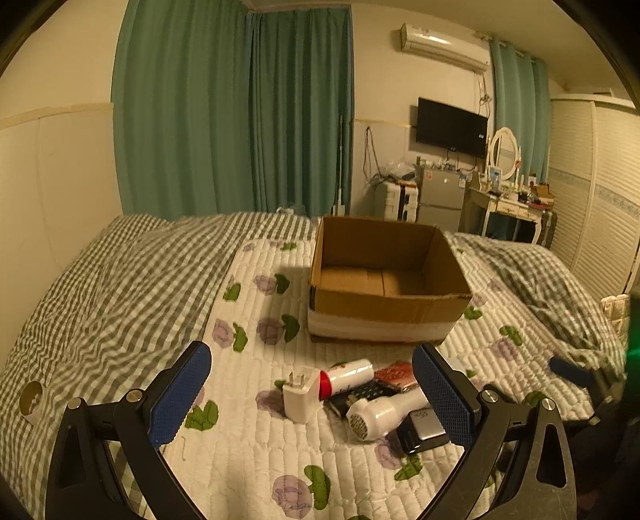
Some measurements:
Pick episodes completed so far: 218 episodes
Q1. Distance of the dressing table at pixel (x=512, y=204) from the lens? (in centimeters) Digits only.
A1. 151.7

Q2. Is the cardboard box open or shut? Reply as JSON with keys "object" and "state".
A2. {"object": "cardboard box", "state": "open"}

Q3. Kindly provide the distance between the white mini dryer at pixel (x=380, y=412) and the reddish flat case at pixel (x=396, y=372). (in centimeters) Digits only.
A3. 9.0

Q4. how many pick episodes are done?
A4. 218 episodes

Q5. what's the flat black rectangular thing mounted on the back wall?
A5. a TV

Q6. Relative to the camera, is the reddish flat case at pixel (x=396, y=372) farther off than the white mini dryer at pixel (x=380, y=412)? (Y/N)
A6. Y

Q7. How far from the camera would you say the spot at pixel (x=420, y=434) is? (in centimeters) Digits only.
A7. 19.5

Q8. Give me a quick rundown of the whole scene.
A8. It's a bedroom seen over a bed with a checked cover and a white floral quilted pad, with a gripper's two jaws in the foreground. A cardboard box and a small pile of mixed items sit on the bed. Behind are green curtains, a wall-mounted screen, an air conditioner, a dressing table with an oval mirror and louvred closet doors.

